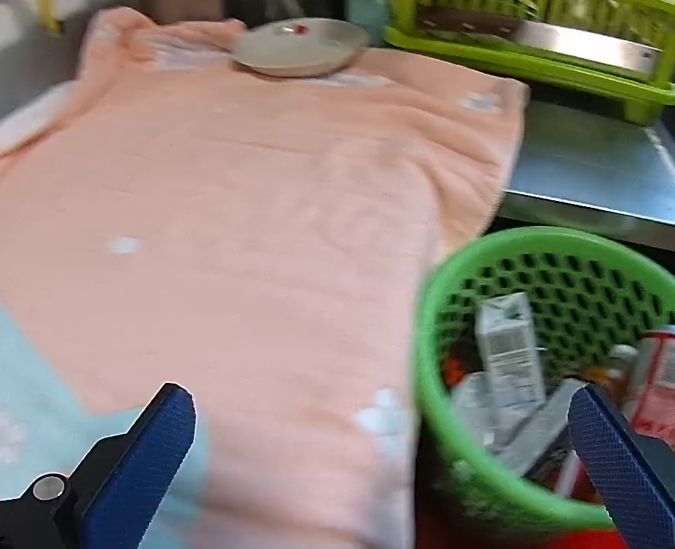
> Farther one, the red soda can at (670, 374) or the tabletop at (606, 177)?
the tabletop
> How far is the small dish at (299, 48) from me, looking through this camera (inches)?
23.2in
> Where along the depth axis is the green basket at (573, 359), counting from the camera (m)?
0.452m
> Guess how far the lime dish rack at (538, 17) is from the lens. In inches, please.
17.7in
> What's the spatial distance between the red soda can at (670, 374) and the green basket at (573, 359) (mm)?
171mm
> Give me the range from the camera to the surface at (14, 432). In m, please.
0.215m
